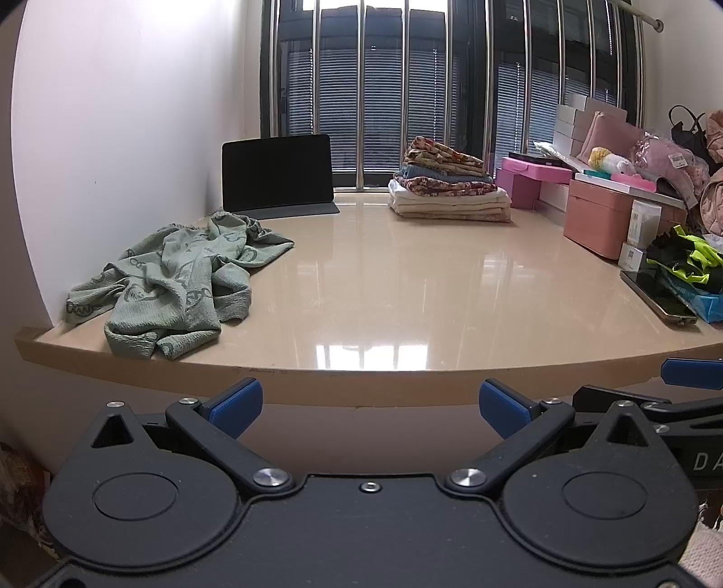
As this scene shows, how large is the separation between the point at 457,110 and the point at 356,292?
2.787ft

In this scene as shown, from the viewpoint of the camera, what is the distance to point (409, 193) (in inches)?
27.35

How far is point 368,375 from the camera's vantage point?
281 millimetres

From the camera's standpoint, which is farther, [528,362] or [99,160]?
[99,160]

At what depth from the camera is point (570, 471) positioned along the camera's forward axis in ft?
0.178

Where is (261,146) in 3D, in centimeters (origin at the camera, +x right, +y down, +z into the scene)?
(-28.3, -39.2, 80.0)

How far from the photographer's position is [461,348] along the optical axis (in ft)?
1.011

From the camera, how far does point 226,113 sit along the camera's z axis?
83.5 centimetres

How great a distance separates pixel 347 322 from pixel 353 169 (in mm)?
784

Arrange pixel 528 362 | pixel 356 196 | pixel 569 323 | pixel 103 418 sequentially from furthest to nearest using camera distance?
pixel 356 196, pixel 569 323, pixel 528 362, pixel 103 418

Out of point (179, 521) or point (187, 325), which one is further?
point (187, 325)

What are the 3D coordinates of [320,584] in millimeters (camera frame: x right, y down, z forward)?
(-7, 41, 34)

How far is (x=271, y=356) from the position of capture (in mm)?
296

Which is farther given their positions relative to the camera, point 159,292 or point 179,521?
point 159,292

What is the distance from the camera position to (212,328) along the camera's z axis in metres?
0.314

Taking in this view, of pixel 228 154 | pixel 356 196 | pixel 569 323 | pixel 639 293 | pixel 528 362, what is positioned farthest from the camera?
pixel 356 196

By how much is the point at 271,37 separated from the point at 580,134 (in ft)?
3.168

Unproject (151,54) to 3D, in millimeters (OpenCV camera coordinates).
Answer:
(-427, -471, 431)

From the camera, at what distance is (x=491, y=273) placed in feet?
1.512

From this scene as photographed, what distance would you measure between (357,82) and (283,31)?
12.50 inches

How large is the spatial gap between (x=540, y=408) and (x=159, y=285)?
0.422 m

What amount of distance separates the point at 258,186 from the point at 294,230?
0.272 meters

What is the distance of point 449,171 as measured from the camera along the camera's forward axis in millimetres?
703
